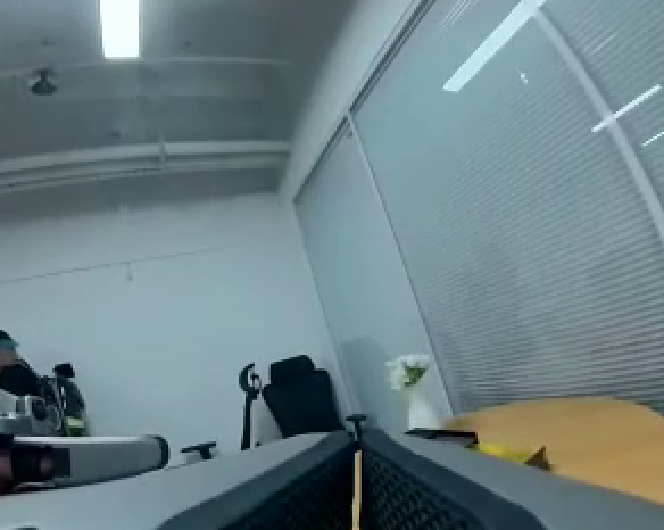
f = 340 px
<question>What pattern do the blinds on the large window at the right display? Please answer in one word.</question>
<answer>Striped</answer>
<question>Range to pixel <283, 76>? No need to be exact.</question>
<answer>9 feet</answer>
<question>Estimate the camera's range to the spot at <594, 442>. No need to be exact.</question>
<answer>2 feet</answer>
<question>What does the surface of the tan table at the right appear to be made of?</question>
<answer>Wood</answer>
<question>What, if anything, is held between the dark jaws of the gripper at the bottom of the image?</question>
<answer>A thin, light brown stick-like object</answer>
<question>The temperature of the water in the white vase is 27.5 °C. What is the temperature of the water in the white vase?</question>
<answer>27.5 °C</answer>
